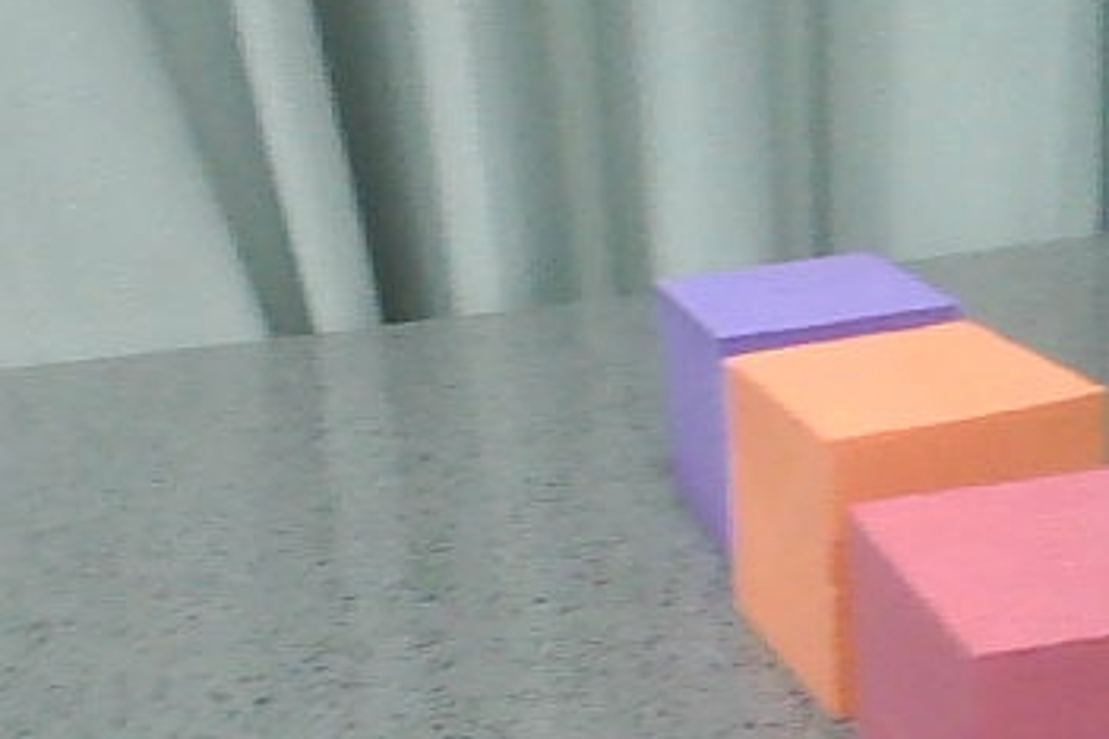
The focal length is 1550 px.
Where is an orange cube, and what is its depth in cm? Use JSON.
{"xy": [917, 408], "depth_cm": 30.1}
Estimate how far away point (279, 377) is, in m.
0.57
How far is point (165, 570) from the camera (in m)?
0.41
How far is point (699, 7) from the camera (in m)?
0.60
